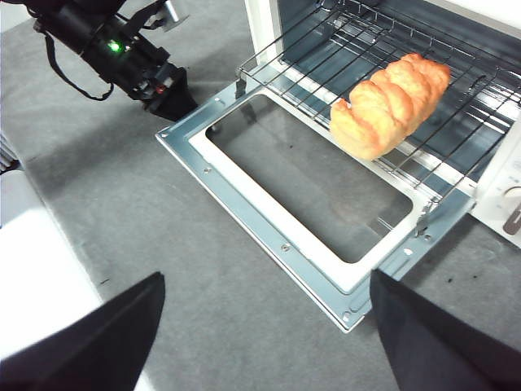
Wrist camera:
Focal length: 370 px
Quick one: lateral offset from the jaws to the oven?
right: 72 millimetres

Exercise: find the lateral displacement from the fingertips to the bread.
right: 98 millimetres

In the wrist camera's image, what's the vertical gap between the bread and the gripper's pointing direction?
up: 35 millimetres

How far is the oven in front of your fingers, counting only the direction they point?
244 millimetres

